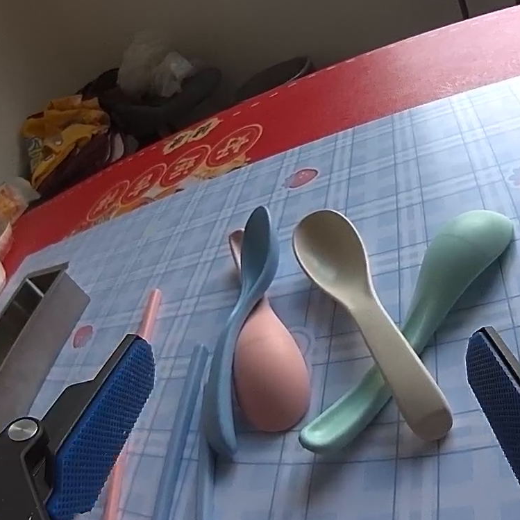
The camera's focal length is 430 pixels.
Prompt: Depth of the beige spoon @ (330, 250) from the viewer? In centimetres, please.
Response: 23.3 cm

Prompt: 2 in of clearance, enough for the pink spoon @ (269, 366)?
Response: yep

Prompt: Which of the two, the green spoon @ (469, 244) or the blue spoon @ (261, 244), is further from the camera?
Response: the blue spoon

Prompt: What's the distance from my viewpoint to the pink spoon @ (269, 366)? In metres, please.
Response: 0.184 m

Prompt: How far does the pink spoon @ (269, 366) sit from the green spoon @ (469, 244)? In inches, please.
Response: 4.2 in

